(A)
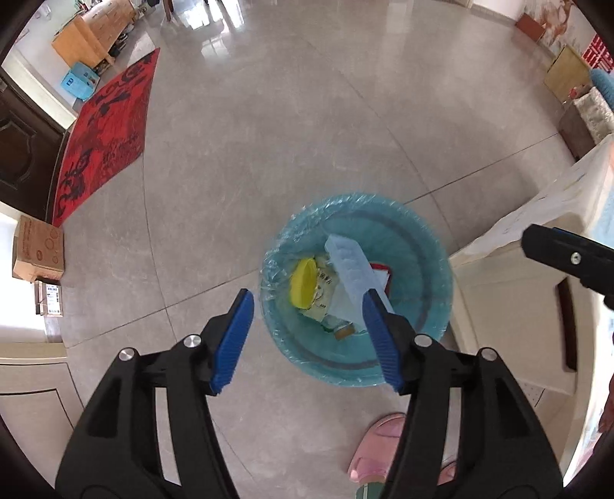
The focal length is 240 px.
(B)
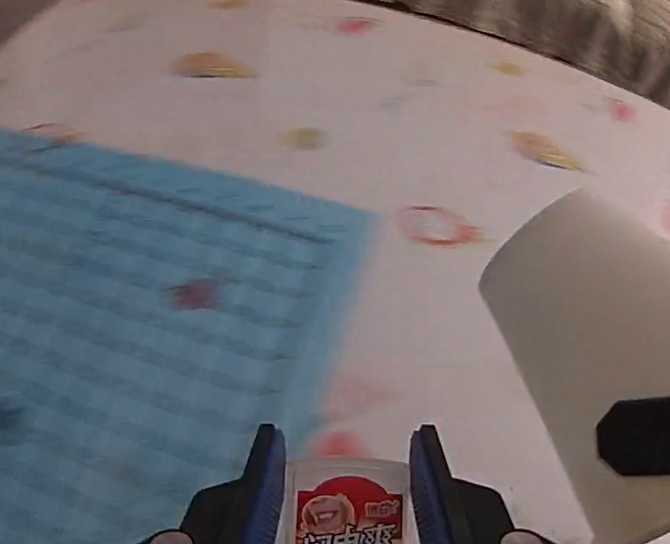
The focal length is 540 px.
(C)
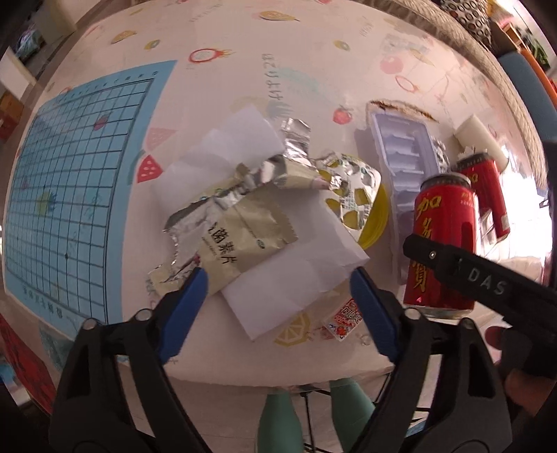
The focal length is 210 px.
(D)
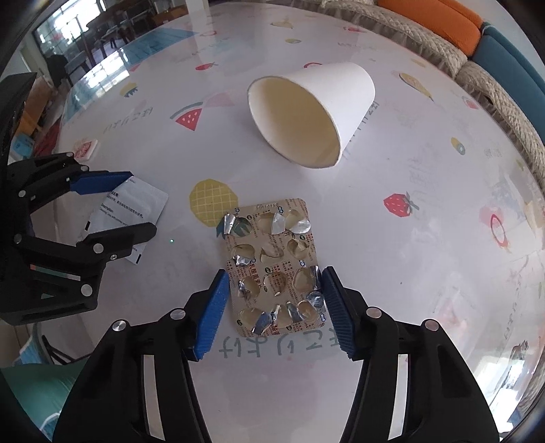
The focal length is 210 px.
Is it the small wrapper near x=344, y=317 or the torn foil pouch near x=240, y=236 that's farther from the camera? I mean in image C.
The small wrapper
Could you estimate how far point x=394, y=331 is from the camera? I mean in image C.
2.5 inches
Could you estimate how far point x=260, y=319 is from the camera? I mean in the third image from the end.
10.8 inches
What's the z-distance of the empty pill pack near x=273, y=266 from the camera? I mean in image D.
4.6 inches
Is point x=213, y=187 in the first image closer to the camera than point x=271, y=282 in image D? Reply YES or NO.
NO
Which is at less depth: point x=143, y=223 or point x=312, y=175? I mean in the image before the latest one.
Point x=312, y=175
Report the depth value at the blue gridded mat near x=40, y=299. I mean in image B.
10.4 inches
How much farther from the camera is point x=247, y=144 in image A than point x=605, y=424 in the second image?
19.9 inches
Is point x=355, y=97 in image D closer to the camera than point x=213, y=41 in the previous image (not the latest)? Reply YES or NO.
YES
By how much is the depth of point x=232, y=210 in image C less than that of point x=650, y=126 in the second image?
13.3 inches
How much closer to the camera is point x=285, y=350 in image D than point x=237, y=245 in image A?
17.1 inches
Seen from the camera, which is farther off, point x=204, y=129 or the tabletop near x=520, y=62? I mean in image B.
The tabletop near x=520, y=62
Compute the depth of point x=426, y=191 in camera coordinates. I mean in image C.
5.6 inches
